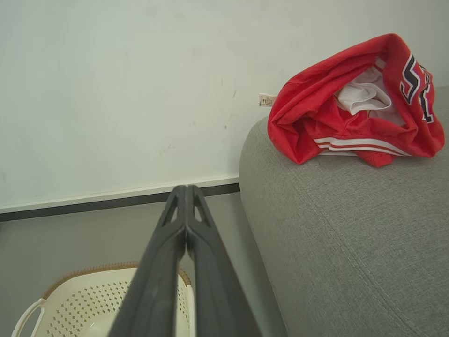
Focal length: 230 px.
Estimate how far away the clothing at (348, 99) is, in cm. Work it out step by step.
Actual size ≈ 13.7 cm
Edges: (339, 53), (361, 158)
Size in the image = √((361 - 339)² + (158 - 53)²) = 107 px
Distance from the camera = focal length · actual size / size in the image = 230 · 13.7 / 107 = 29.4 cm
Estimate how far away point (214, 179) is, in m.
0.785
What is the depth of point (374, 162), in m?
0.289
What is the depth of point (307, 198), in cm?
31.4
